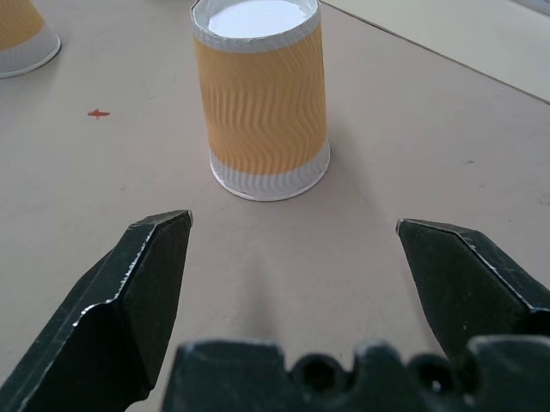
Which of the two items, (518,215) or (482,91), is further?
(482,91)

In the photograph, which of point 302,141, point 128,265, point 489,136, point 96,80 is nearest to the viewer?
point 128,265

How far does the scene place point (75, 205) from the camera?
20.3cm

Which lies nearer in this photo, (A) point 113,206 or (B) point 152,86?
(A) point 113,206

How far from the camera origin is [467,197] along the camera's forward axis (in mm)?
192

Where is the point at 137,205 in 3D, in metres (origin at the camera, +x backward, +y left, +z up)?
(-0.202, 0.080, 0.000)

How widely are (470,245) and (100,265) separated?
76 millimetres

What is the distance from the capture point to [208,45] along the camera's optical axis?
0.143 m

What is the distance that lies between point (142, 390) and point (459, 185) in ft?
0.638

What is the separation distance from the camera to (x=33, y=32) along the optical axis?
286 mm

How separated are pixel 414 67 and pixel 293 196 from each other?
17.1 centimetres

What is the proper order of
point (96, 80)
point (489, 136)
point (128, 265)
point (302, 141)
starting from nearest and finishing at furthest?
point (128, 265) < point (302, 141) < point (489, 136) < point (96, 80)

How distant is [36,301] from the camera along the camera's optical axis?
0.554ft

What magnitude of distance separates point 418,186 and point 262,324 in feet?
0.393

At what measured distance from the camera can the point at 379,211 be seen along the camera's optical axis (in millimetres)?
189

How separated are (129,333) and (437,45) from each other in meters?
0.332

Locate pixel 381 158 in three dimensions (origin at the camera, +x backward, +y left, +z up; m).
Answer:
(-0.213, -0.070, 0.030)

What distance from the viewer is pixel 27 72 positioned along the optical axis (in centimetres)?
29.4

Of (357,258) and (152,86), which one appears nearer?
(357,258)

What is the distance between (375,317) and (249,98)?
0.114 metres

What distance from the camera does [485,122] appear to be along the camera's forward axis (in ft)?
0.759

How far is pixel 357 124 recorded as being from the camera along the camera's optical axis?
0.767 feet

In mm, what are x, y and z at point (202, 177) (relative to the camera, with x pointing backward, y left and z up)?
(-213, 43, 18)
